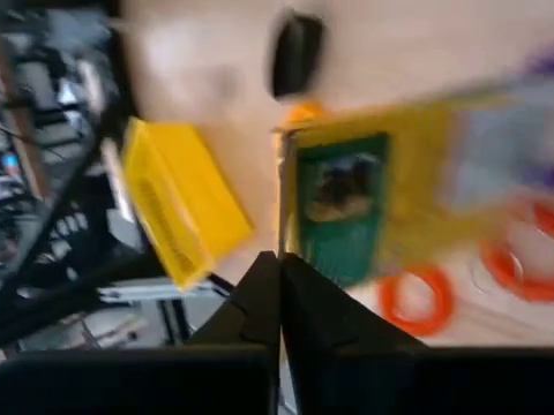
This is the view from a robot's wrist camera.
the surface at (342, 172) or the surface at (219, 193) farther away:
The surface at (219, 193)
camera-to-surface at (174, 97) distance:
38.5 centimeters
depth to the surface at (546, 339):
19.7 centimeters
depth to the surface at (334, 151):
10.5 centimeters
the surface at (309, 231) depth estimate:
10.9 centimeters
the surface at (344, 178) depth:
10.9 centimeters
